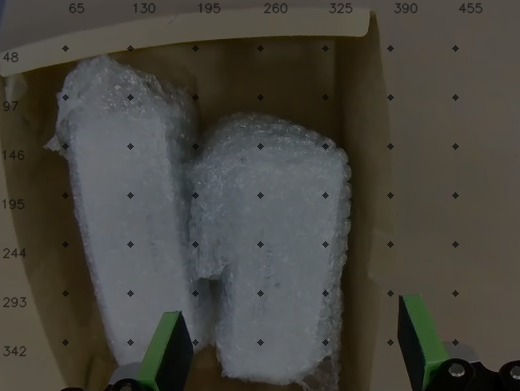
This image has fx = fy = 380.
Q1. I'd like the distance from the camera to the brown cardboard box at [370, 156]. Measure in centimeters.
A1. Depth: 18.6 centimetres.

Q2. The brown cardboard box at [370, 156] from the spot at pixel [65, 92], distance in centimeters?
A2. Roughly 15.3 centimetres.

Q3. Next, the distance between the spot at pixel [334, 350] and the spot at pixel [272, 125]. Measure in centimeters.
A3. That's roughly 13.1 centimetres.

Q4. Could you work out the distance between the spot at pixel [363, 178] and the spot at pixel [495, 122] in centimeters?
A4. The distance is about 13.9 centimetres.

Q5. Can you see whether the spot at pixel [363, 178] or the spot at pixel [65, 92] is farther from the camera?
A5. The spot at pixel [363, 178] is deeper.

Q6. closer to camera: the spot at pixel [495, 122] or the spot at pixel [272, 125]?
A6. I'd say the spot at pixel [272, 125].

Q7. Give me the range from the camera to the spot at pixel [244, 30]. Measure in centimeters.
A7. The camera is 15.0 centimetres from the spot at pixel [244, 30].

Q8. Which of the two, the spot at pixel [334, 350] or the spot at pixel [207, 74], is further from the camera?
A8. That's the spot at pixel [207, 74].

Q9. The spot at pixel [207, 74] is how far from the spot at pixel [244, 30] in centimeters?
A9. Approximately 9.4 centimetres.

